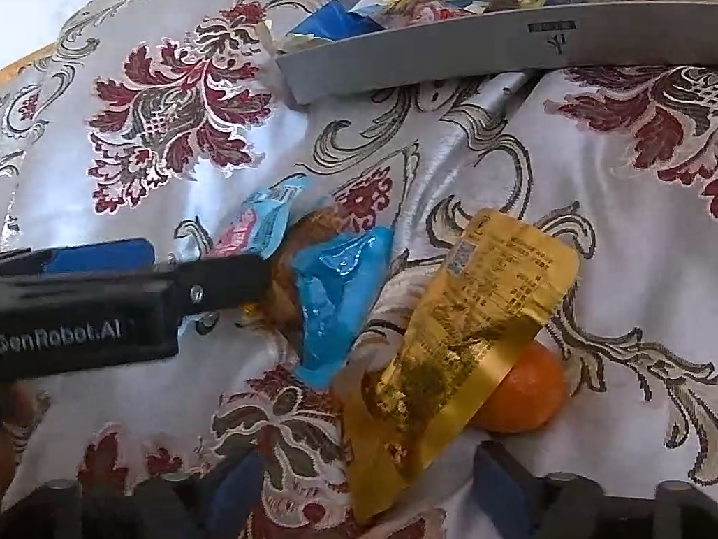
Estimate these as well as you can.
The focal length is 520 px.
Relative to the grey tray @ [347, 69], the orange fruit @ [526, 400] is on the right in the image.
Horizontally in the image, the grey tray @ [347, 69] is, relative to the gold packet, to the left.
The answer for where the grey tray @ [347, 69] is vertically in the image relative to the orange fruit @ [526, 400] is up.
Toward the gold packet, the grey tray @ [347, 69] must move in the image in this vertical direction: down.
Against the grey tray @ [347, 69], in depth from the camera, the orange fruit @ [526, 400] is closer.
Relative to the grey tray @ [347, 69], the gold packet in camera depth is closer.
